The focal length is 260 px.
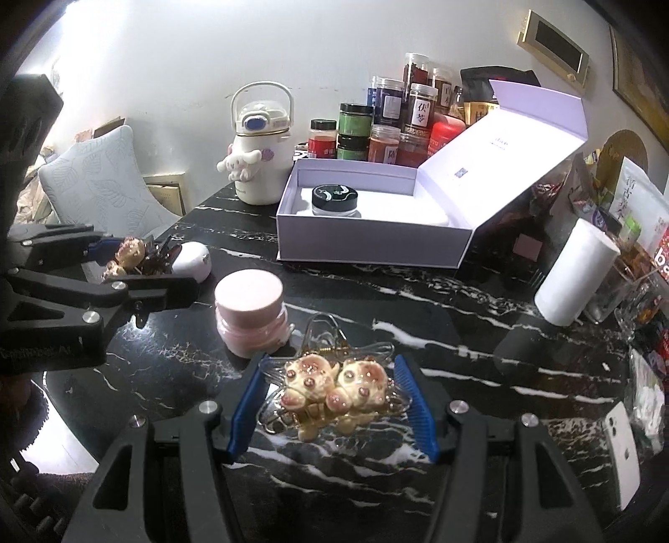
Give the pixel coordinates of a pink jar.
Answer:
(250, 311)

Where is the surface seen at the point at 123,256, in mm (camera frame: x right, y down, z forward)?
(-115, -18, 107)

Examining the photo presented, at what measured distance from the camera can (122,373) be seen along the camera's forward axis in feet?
0.546

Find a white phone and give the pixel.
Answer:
[622,450]

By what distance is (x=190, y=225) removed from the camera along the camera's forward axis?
346mm

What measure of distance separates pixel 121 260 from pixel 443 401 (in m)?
0.168

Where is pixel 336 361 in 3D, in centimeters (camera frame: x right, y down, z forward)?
(0.2, 2.7, 9.3)

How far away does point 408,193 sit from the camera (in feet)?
1.478

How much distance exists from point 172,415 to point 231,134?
0.813m

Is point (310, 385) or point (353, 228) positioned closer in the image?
point (310, 385)

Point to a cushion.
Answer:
(100, 188)

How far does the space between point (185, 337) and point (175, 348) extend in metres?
0.015

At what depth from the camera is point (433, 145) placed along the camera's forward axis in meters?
0.422

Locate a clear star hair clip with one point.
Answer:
(330, 384)

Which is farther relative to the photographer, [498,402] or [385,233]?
[385,233]

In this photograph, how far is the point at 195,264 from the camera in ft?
0.761

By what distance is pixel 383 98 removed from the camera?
1.408 feet

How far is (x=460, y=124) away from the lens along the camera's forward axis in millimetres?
438

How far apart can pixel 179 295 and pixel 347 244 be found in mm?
191

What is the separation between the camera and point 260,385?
0.096 m

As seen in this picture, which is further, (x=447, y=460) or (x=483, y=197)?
(x=483, y=197)

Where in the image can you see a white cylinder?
(575, 278)
